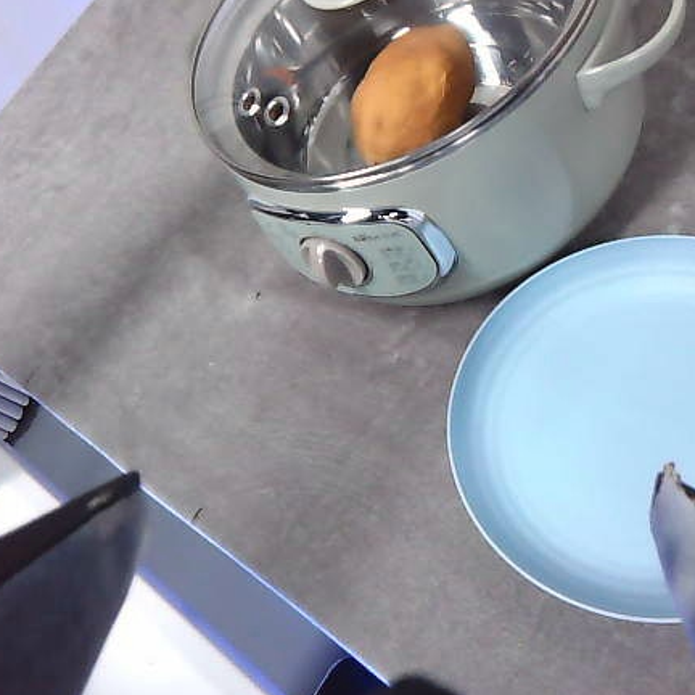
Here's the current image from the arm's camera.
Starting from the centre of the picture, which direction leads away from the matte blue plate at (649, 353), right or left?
left
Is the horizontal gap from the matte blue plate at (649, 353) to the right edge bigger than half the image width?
no
